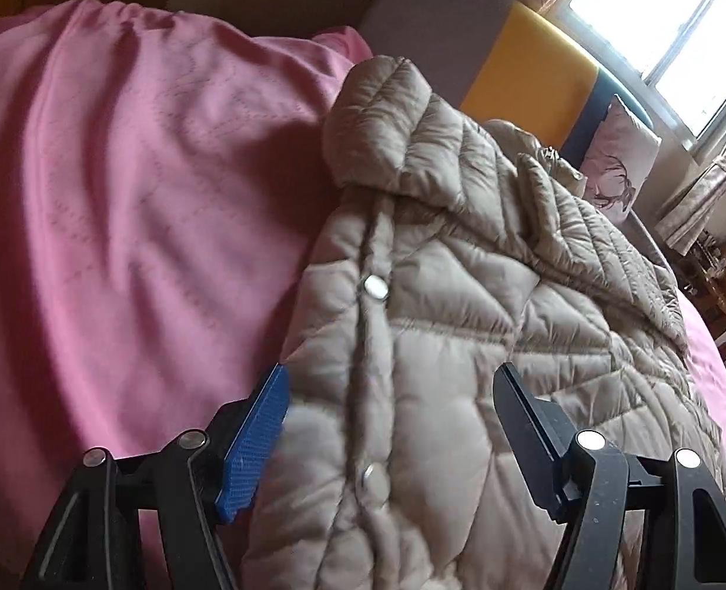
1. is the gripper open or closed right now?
The gripper is open.
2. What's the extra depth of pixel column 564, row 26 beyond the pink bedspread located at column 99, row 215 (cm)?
80.2
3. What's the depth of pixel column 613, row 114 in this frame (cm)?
85.9
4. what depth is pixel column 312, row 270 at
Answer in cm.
18.0
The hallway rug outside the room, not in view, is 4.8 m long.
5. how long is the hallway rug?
4.8 m
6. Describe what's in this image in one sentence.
A two-fingered gripper is held over a shiny beige-grey quilted garment laid on a pink cover, with a striped headboard, a pale pink cushion and a bright window behind.
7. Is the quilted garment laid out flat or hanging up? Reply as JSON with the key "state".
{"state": "laid out flat"}
